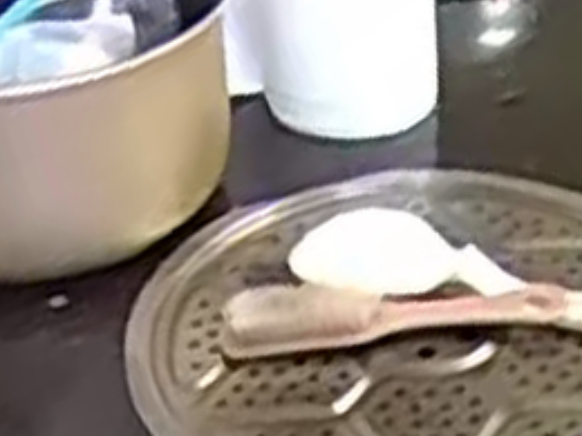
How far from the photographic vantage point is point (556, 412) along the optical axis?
0.757 metres

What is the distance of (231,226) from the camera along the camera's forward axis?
2.951 feet

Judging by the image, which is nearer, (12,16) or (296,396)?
(296,396)

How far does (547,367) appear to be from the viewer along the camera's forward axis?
0.785 meters

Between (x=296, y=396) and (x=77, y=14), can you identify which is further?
(x=77, y=14)

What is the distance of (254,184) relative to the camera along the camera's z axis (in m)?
1.039

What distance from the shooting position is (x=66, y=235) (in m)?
0.847

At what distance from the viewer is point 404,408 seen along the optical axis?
2.518 ft

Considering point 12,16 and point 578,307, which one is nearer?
point 578,307

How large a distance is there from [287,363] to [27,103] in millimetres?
172

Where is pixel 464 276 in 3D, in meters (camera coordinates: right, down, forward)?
(0.087, 0.029, 0.838)

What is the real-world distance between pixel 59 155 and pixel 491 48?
0.517 m

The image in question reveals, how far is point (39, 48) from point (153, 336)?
0.593 ft

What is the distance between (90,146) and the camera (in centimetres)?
82.6

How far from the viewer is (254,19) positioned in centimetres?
101.6

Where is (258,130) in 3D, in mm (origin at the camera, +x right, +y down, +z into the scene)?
(-20, -54, 1041)

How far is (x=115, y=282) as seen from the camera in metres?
0.873

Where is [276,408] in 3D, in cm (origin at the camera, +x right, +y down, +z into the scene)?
(-0.7, 8.7, 77.4)

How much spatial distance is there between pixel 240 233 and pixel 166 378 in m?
0.119

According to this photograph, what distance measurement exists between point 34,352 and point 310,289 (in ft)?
0.451

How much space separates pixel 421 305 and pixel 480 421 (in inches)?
3.38
